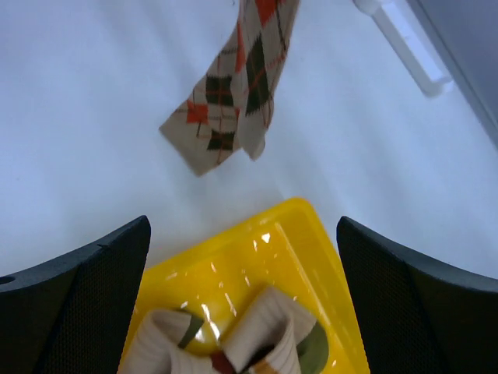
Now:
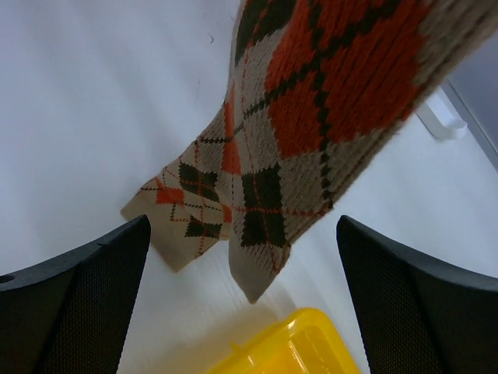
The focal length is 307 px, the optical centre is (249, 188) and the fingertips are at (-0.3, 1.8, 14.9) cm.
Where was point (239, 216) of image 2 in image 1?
[245, 98]
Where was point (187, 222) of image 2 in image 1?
[209, 138]
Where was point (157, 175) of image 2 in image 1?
[188, 97]
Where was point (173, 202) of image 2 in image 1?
[199, 120]
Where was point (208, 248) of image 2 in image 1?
[224, 159]
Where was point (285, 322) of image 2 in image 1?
[276, 207]
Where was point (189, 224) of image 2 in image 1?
[210, 140]
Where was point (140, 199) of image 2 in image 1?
[174, 118]
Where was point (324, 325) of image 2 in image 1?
[306, 208]
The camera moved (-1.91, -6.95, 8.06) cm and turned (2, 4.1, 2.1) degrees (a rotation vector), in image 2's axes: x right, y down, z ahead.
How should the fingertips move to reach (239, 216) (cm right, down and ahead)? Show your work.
Same point in image 1: (245, 98)
Lens distortion: small
With the camera's turn undone = (245, 98) rotated by (-2, -4.1, -2.1) degrees = (220, 110)
Shift in y = 110 − 216 = -106 px
Pixels from centre = 110 − 188 = -78 px
Depth = (focal length × move down − pixels from centre × move ahead) ÷ shift = (307 × (-6.95) − (-78) × 8.06) ÷ (-106) = (-2133.65 − (-628.68)) ÷ (-106) = -1504.97 ÷ (-106) = 14.2 cm
Right of the camera = (x − centre x) × depth ÷ focal length = (239 − 249) × 14.2 ÷ 307 = -0.5 cm
Down from the camera = (y − centre y) × depth ÷ focal length = (216 − 188) × 14.2 ÷ 307 = 1.3 cm
From the fingertips = (right, down, depth) − fingertips = (-0.5, 1.3, 14.2) − (-0.3, 1.8, 14.9) = (-0.2, -0.5, -0.7) cm
Would closing now pinch that exact spot? yes
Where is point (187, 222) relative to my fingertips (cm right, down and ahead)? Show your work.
Same point in image 1: (209, 138)
Lens distortion: small
With the camera's turn undone = (209, 138) rotated by (-2, -4.1, -2.1) degrees = (185, 150)
Shift in y = 150 − 222 = -72 px
Pixels from centre = 150 − 188 = -38 px
Depth = (focal length × move down − pixels from centre × move ahead) ÷ shift = (307 × (-6.95) − (-38) × 8.06) ÷ (-72) = (-2133.65 − (-306.28)) ÷ (-72) = -1827.37 ÷ (-72) = 25.4 cm
Right of the camera = (x − centre x) × depth ÷ focal length = (187 − 249) × 25.4 ÷ 307 = -5.1 cm
Down from the camera = (y − centre y) × depth ÷ focal length = (222 − 188) × 25.4 ÷ 307 = 2.8 cm
From the fingertips = (right, down, depth) − fingertips = (-5.1, 2.8, 25.4) − (-0.3, 1.8, 14.9) = (-4.8, 1.0, 10.5) cm
Would closing now pinch that exact spot? no
